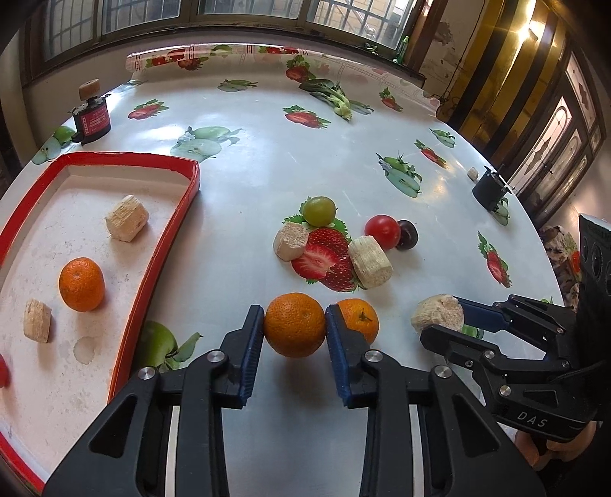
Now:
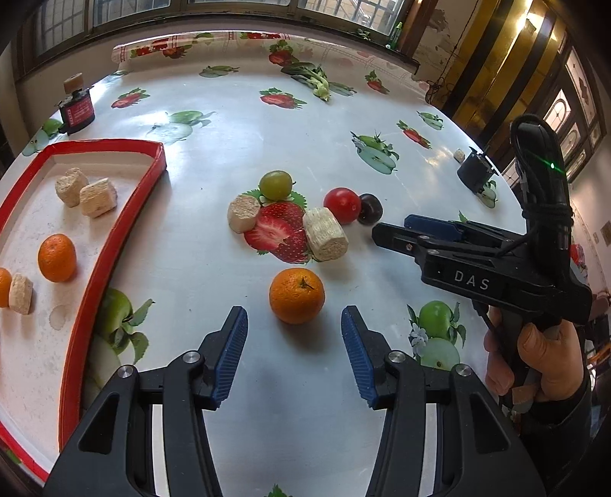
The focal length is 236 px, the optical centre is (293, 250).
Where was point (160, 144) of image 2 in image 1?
[196, 163]
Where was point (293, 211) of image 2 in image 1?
[335, 237]
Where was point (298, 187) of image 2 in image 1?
[338, 213]
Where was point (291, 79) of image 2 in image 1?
[310, 96]
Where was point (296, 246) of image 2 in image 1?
[342, 274]
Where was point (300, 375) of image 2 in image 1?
hidden
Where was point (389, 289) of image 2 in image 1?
hidden
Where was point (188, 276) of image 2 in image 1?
[237, 308]
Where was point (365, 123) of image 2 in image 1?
[388, 144]
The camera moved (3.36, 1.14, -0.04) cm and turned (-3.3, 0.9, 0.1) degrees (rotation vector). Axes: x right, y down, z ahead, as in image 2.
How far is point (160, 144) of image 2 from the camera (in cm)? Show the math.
Match in image 1: (196, 163)
Lens distortion: too large to triangulate
Estimated depth: about 17.1 cm
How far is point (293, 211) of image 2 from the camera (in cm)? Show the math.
Match in image 1: (335, 237)
Lens distortion: small
Without the rotation = (335, 237) rotated by (3.3, -0.9, -0.1) degrees = (331, 223)
Parallax in x = 331 - 293 = 38 px
Pixels from centre = 331 - 293 = 38 px
Depth = (focal length * move right - pixels from centre * move ahead) / parallax = (236 * 3.36 - 38 * (-0.04)) / 38 = (792.96 - (-1.52)) / 38 = 794.48 / 38 = 20.9 cm
